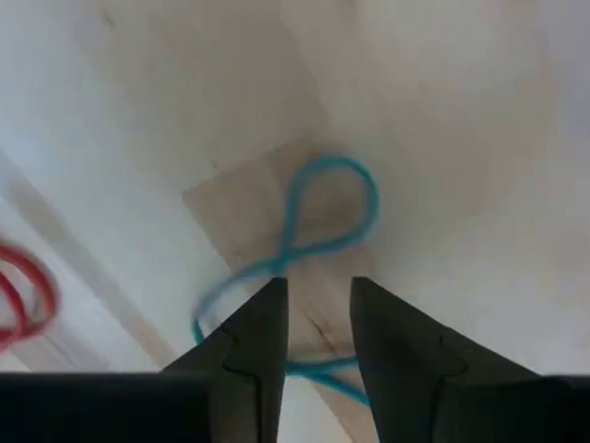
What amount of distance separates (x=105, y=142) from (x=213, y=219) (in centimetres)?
3.4

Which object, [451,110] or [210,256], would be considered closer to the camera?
[451,110]

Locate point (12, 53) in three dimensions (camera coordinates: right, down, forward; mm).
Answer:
(-66, -39, 90)

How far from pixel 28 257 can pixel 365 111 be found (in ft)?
0.35

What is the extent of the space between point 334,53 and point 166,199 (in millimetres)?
57

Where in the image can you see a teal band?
(332, 202)

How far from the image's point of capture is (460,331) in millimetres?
129

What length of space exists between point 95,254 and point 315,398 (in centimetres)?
9.2

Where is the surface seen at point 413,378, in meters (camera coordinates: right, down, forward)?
(0.020, 0.026, 0.067)

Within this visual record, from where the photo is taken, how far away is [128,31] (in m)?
0.09

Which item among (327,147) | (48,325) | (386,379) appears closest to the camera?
(386,379)

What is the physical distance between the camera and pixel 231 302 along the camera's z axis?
12.5cm

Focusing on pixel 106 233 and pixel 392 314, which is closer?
pixel 392 314

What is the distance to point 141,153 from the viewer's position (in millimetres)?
102

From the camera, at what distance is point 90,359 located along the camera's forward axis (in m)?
0.14

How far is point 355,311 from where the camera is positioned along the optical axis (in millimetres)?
98

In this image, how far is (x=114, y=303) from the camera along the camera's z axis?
127 millimetres

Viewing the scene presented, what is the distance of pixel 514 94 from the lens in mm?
93
